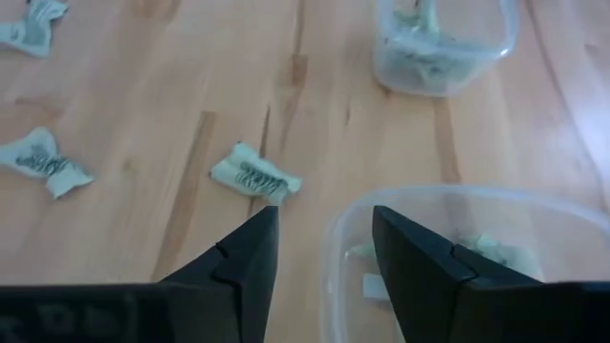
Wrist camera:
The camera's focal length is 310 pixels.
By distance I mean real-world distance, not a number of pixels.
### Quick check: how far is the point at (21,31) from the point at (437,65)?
29.6 centimeters

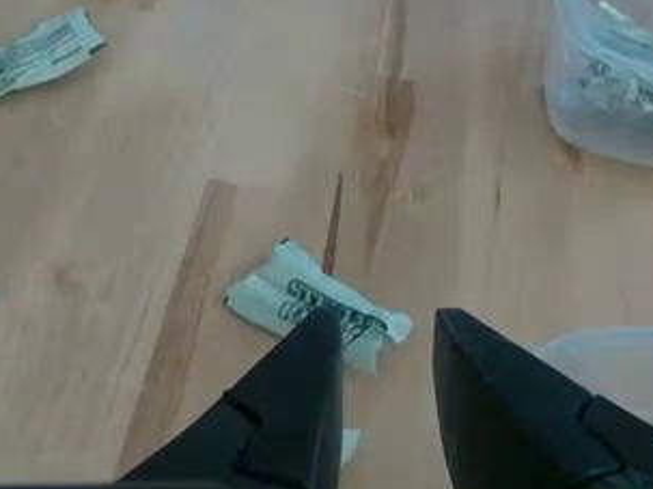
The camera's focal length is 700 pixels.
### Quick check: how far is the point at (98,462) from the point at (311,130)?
13.3 centimeters

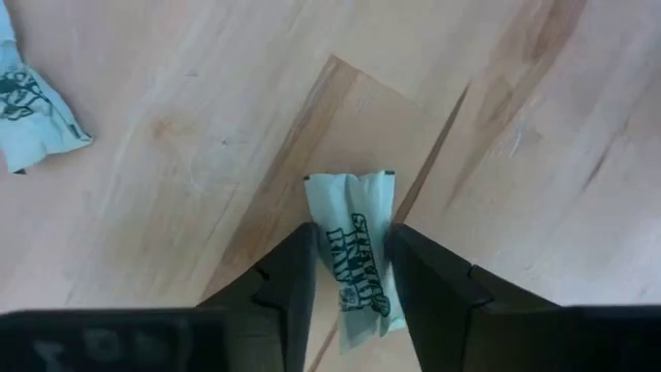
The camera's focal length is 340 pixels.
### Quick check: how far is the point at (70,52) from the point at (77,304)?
7.6 centimeters

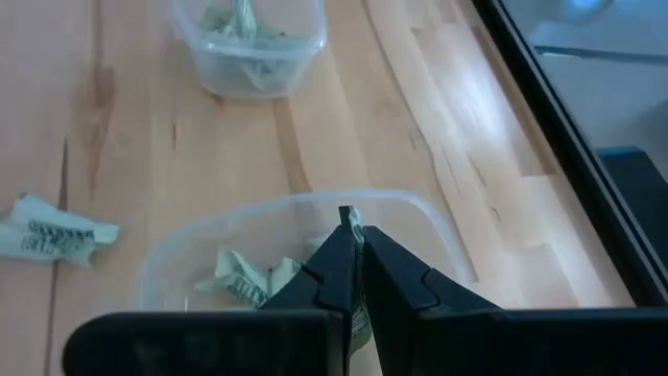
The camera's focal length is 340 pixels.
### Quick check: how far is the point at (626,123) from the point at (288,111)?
239.1 centimeters

